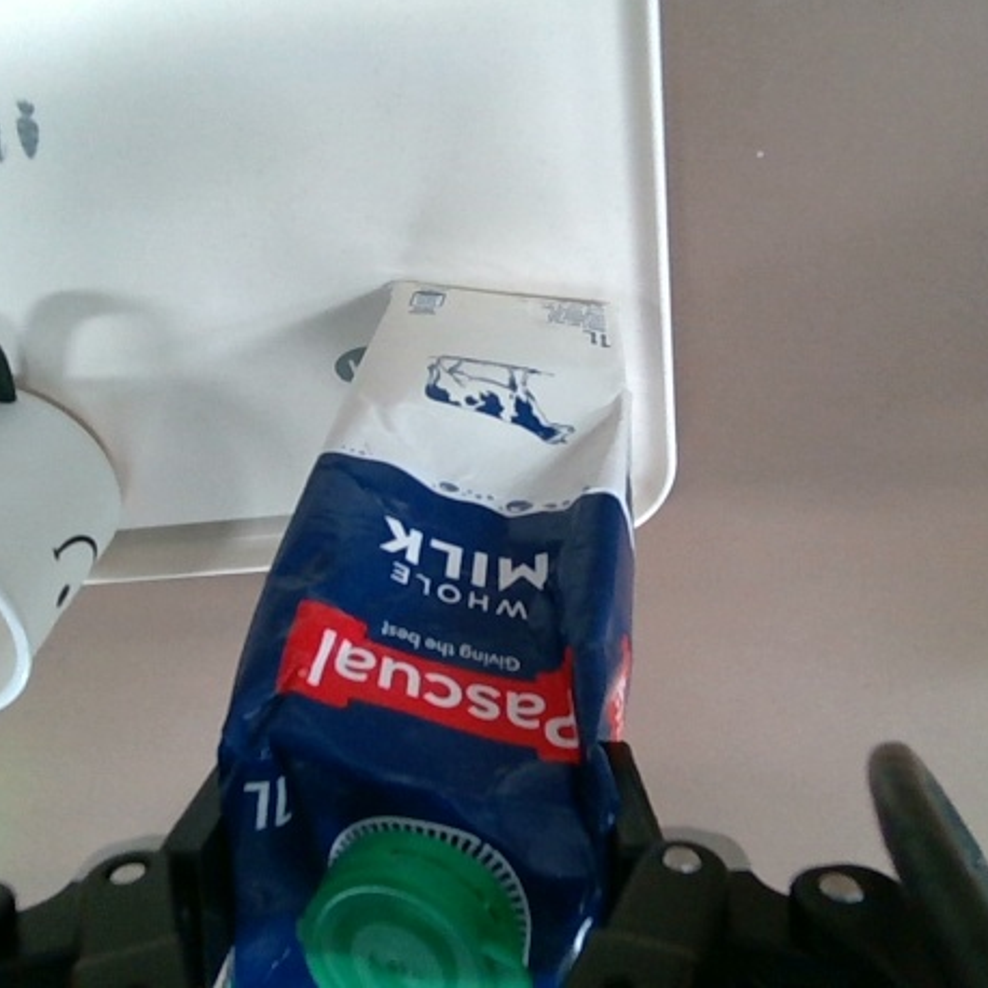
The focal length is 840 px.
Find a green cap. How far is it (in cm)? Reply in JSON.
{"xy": [406, 911], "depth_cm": 11.8}
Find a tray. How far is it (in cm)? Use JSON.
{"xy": [158, 169], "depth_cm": 26.5}
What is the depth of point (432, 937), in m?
0.12
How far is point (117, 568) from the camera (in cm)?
35.5
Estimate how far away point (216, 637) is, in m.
0.39
